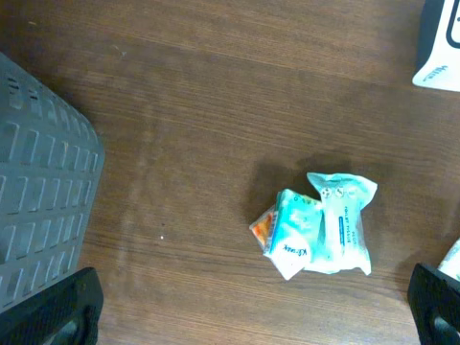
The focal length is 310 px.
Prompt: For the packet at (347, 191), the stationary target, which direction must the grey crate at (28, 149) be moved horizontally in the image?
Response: right

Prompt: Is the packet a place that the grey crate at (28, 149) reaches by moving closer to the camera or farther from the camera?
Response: farther

